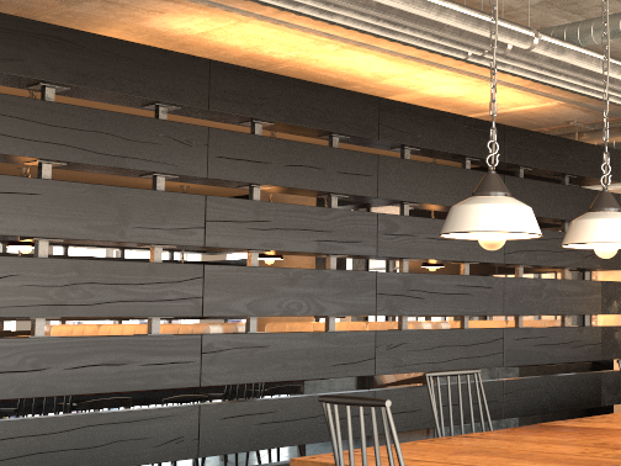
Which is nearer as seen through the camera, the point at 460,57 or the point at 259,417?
the point at 460,57

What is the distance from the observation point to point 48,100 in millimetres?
5919

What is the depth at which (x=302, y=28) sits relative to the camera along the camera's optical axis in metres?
6.83

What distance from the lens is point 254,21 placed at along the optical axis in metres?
6.79

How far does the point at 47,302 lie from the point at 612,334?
4.63 meters

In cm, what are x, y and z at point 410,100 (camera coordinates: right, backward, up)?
(81, -883, 111)

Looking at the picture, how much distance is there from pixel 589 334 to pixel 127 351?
12.8ft

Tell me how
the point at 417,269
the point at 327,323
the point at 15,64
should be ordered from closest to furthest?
1. the point at 15,64
2. the point at 327,323
3. the point at 417,269

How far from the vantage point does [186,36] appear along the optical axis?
286 inches

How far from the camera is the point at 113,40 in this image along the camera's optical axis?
600cm

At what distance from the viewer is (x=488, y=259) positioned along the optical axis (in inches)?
299

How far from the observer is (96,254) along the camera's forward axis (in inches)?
709

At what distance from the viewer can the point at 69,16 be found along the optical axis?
7013 millimetres

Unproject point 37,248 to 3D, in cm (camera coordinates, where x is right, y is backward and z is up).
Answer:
(-126, -586, -8)

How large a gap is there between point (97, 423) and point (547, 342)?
350 centimetres

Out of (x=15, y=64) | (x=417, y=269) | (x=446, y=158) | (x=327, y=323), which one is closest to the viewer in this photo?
(x=15, y=64)

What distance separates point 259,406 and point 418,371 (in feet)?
4.02

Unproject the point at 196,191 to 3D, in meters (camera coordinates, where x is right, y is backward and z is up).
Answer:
(-1.15, -12.35, 0.45)

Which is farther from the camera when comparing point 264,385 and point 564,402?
point 564,402

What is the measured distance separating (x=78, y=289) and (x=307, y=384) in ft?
4.97

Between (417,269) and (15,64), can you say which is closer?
(15,64)

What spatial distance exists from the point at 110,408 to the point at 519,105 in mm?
4369

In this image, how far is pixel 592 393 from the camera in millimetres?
8271
